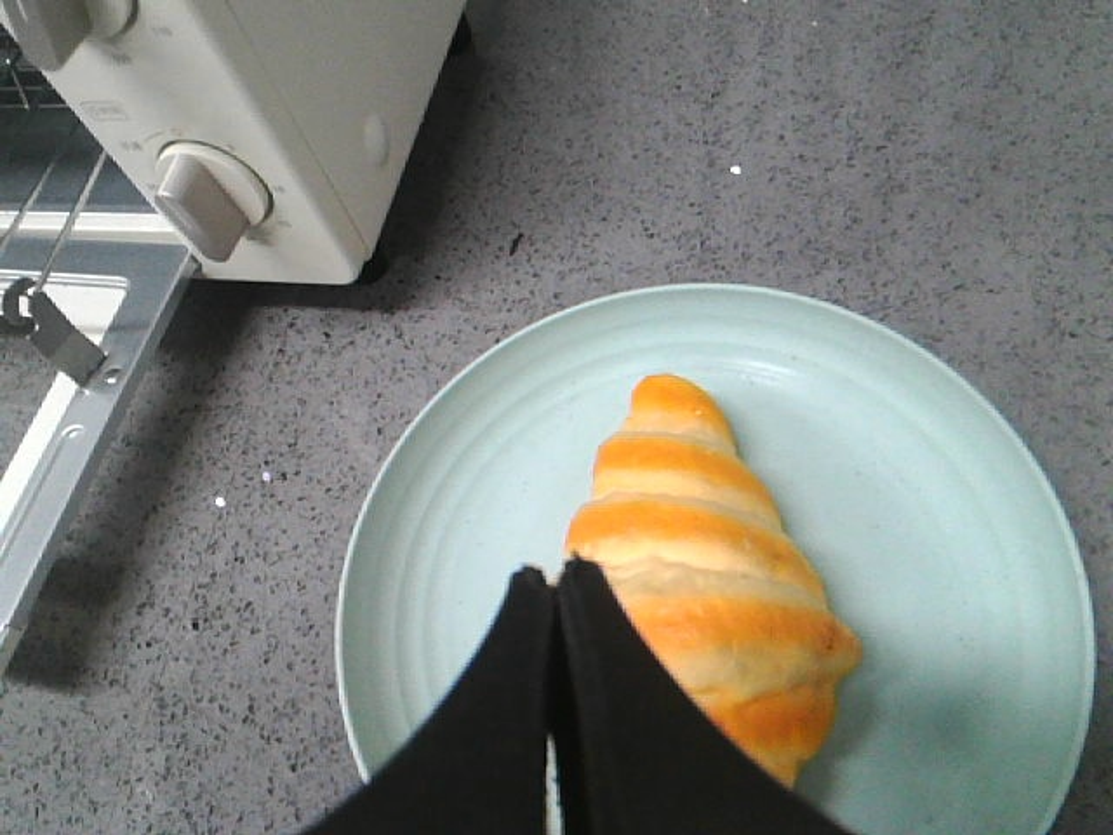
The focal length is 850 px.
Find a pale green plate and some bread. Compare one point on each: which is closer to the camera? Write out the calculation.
Pale green plate: pixel (472, 521), depth ≈ 27.5 cm
Bread: pixel (713, 557), depth ≈ 21.0 cm
Compare the depths: 21.0 < 27.5
Closer: bread
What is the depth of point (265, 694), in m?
0.263
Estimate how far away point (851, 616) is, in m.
0.241
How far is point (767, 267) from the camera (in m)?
0.314
